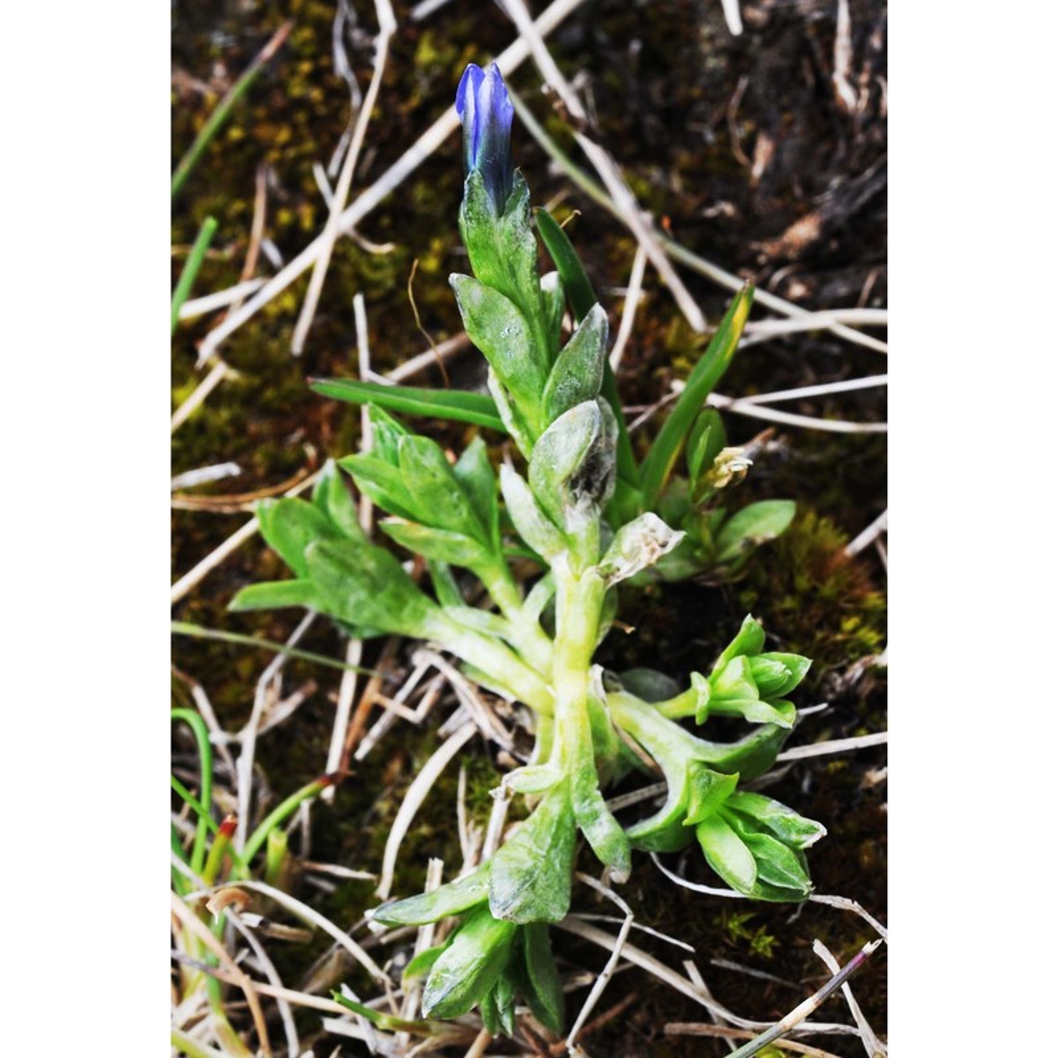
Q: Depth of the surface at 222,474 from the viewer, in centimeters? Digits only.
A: 11.3
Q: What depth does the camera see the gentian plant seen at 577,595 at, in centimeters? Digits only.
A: 9.5
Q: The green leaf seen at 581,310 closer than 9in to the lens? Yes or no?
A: yes
